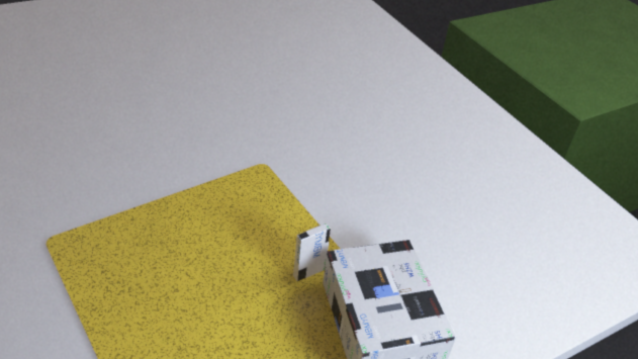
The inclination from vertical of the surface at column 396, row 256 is 90 deg.
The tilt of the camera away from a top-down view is 48 deg.
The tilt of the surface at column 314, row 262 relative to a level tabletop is 90 deg.
